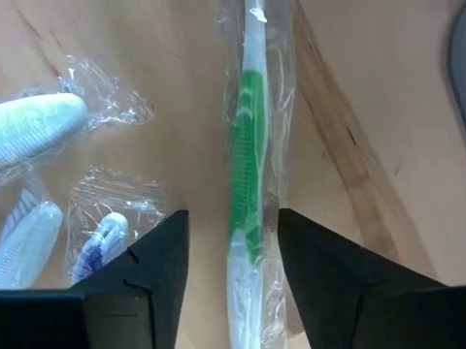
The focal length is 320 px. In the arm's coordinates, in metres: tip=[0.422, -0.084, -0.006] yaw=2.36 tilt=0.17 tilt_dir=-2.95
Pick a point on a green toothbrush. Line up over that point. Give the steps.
Green toothbrush: pixel (244, 165)
Where the gripper would land: (241, 224)
Error right in the picture ~ -0.002 m
Error up in the picture ~ 0.023 m
Picture right, in the arm's axes = (cos(yaw), sin(yaw)) = (cos(2.36), sin(2.36)) = (-0.710, 0.704)
Picture up, in the arm's axes = (-sin(yaw), cos(yaw)) = (-0.704, -0.710)
Move = error right * picture right + error up * picture up = -0.002 * (-0.710, 0.704) + 0.023 * (-0.704, -0.710) = (-0.015, -0.018) m
Target = tip + move = (0.422, -0.084) + (-0.015, -0.018) = (0.407, -0.102) m
Distance to move = sqrt((-0.015)**2 + (-0.018)**2) = 0.023 m
Lined up before the move (within 0.02 m)? 0.023 >= 0.02, so no
